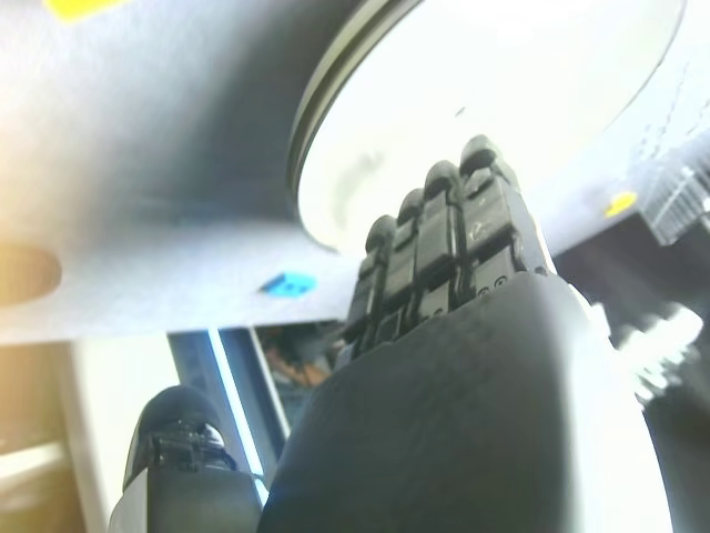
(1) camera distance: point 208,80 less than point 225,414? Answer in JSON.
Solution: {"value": true}
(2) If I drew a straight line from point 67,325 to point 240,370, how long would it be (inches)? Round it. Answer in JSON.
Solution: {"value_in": 15}
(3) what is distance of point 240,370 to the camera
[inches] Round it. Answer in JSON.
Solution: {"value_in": 23}
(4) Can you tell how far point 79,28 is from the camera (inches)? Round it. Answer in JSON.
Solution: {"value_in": 4}
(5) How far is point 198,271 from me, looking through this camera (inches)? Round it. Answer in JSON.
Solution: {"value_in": 9}
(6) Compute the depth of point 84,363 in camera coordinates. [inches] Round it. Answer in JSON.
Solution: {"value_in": 19}
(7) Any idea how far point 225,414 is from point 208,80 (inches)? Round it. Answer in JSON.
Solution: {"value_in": 20}
